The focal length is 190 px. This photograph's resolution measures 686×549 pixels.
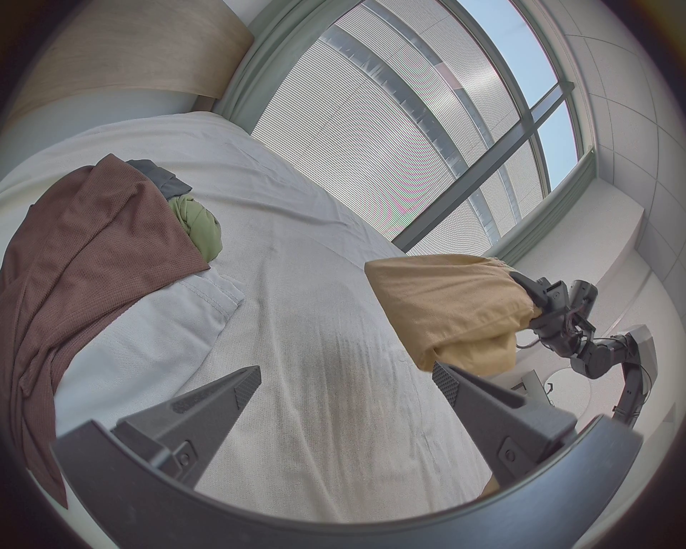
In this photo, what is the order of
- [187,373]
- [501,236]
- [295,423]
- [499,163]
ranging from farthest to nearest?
[501,236], [499,163], [295,423], [187,373]

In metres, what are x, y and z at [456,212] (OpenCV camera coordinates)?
(0.910, -0.503, 1.304)

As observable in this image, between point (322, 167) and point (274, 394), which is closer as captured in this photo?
point (274, 394)

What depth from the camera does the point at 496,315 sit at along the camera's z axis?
0.151 m

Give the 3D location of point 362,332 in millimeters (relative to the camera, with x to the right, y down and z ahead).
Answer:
(45, 130, 413)

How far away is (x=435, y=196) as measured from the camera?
129.8 centimetres

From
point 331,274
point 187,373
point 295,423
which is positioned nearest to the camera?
point 187,373

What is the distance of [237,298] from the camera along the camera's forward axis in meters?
0.237

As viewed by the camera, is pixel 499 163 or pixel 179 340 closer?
pixel 179 340

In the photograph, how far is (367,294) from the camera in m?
0.542

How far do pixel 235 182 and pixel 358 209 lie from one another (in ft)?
3.216

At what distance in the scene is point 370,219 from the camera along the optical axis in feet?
4.453

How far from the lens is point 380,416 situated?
0.287m

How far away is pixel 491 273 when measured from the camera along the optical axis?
199 mm

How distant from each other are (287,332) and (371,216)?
122.3cm

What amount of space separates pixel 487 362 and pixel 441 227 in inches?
58.82

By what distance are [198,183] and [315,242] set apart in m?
0.337

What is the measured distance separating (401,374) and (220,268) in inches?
17.30

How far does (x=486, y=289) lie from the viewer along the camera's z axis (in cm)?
17.9

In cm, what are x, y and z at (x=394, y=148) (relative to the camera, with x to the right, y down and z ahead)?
(33.7, -82.3, 103.5)

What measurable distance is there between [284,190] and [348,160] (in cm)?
65.4

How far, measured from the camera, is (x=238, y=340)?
0.722ft

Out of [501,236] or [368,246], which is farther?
[501,236]
